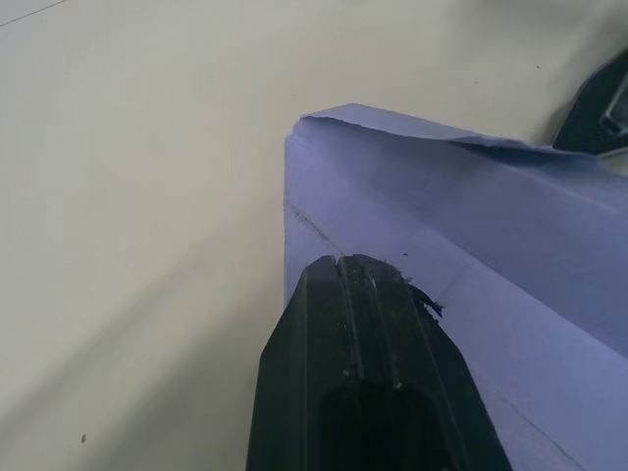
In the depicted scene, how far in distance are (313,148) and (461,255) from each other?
56mm

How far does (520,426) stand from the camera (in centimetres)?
7.9

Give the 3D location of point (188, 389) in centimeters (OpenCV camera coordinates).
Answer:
(-3.1, 3.8, 9.5)

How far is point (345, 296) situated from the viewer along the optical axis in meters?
0.068

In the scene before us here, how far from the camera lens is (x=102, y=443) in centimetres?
9.0

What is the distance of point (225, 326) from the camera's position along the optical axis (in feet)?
0.339

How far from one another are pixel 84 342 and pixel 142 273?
24 mm

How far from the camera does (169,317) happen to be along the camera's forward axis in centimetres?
10.6

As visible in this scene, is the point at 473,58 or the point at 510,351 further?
the point at 473,58

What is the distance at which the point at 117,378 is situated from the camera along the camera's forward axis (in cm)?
9.8

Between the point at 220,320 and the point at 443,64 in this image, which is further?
the point at 443,64

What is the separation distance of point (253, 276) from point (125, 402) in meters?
0.045

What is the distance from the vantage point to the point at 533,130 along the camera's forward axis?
13.9cm

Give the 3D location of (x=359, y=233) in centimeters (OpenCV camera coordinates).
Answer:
(1.3, 0.0, 10.8)

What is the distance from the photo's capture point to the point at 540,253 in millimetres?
96

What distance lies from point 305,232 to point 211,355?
0.041 metres

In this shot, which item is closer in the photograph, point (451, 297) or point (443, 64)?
point (451, 297)

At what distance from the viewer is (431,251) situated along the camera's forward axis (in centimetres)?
10.4

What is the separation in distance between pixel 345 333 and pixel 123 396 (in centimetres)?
6.7

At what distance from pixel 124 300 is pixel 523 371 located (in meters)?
0.105

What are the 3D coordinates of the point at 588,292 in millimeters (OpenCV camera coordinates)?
(64, 14, 90)
